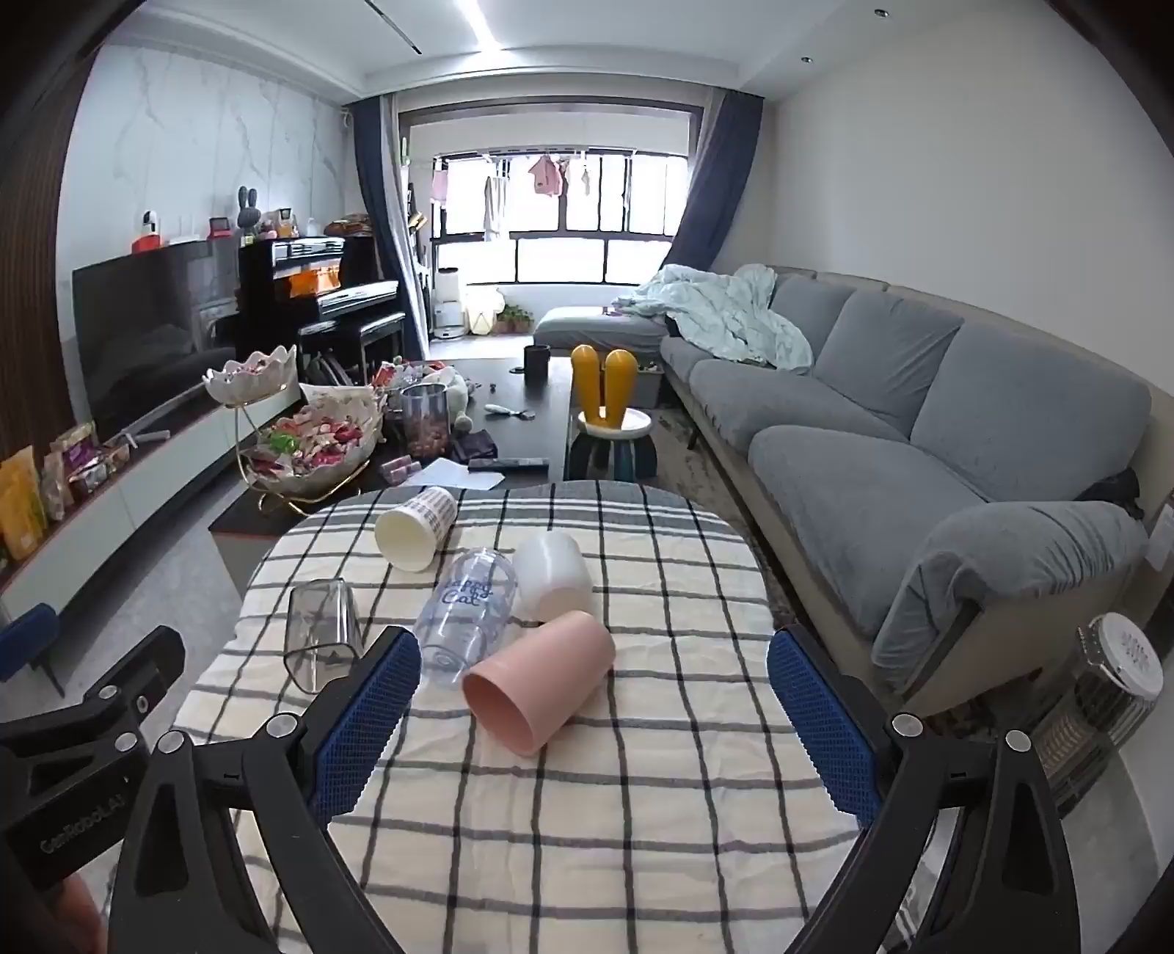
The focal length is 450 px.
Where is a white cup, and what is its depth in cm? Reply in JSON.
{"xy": [552, 573], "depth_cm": 40.6}
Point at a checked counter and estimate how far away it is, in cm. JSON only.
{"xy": [661, 793], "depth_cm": 27.6}
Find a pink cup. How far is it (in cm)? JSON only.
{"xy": [540, 679], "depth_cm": 29.3}
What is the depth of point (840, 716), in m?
0.074
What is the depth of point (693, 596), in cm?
46.0
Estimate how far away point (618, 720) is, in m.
0.333
